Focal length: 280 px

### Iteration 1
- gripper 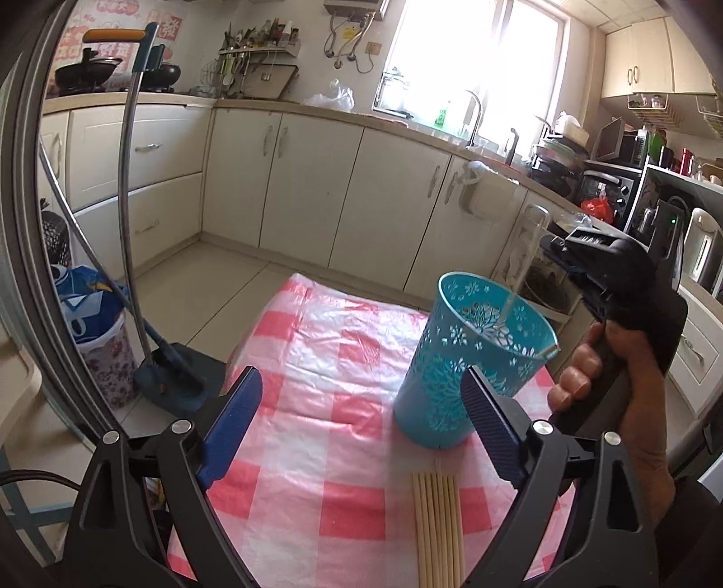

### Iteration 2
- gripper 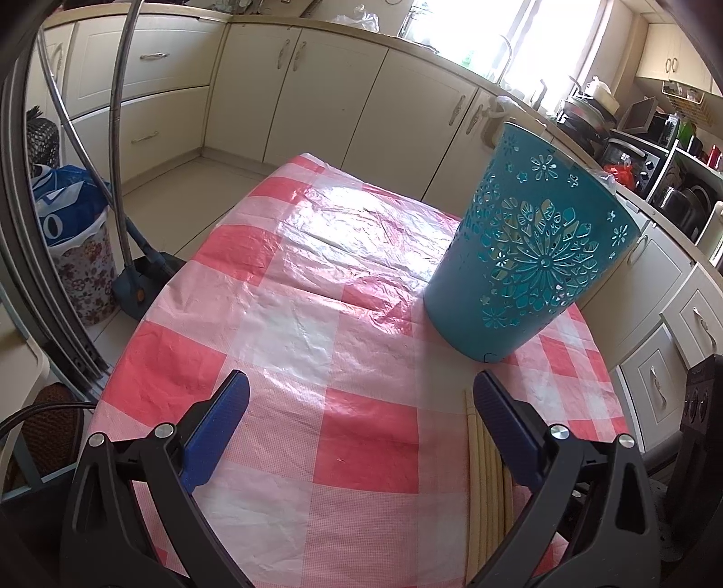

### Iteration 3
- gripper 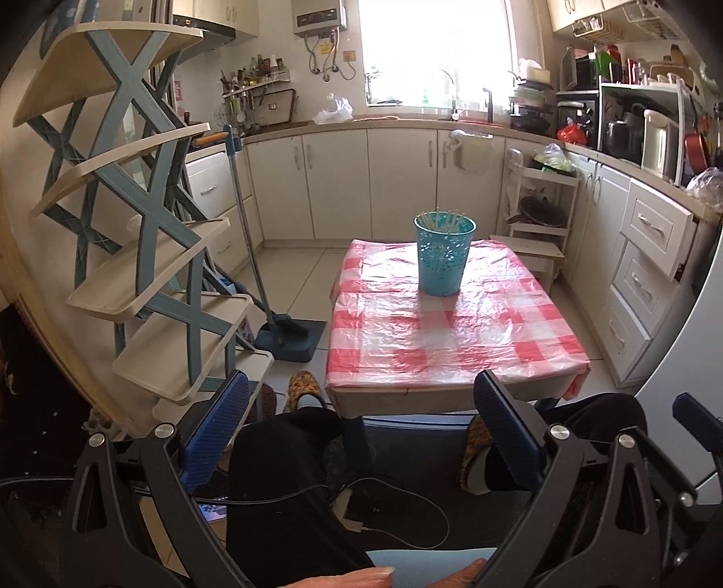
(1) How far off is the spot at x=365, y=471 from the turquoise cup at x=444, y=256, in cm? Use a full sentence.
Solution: The actual distance between the turquoise cup at x=444, y=256 and the spot at x=365, y=471 is close to 60.1 cm.
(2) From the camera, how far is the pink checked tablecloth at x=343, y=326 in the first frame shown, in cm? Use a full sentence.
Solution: The range from the camera to the pink checked tablecloth at x=343, y=326 in the first frame shown is 39.9 cm.
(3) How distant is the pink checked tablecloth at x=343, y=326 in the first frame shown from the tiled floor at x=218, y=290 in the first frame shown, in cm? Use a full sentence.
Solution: From the tiled floor at x=218, y=290 in the first frame shown to the pink checked tablecloth at x=343, y=326 in the first frame shown it is 88.6 cm.
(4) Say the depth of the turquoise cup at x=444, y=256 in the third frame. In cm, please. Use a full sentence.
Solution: The turquoise cup at x=444, y=256 in the third frame is at a depth of 54.1 cm.
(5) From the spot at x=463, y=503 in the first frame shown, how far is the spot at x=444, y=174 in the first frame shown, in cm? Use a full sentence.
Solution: Measured in 3D, the distance from the spot at x=463, y=503 in the first frame shown to the spot at x=444, y=174 in the first frame shown is 110.1 cm.
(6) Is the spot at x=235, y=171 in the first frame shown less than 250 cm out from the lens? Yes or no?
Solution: yes
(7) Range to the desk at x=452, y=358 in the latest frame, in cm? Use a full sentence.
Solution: The camera is separated from the desk at x=452, y=358 in the latest frame by 45.7 cm.
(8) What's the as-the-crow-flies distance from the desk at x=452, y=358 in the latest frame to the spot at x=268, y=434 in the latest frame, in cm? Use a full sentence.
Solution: Between the desk at x=452, y=358 in the latest frame and the spot at x=268, y=434 in the latest frame, the distance is 33.3 cm.
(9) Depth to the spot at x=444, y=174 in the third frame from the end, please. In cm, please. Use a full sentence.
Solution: The spot at x=444, y=174 in the third frame from the end appears at a camera distance of 102.5 cm.
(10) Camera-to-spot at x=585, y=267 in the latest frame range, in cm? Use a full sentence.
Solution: The range from the camera to the spot at x=585, y=267 in the latest frame is 102.2 cm.
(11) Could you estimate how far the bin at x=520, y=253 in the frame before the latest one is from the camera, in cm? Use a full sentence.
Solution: Looking through the camera, the bin at x=520, y=253 in the frame before the latest one is about 14.5 cm away.
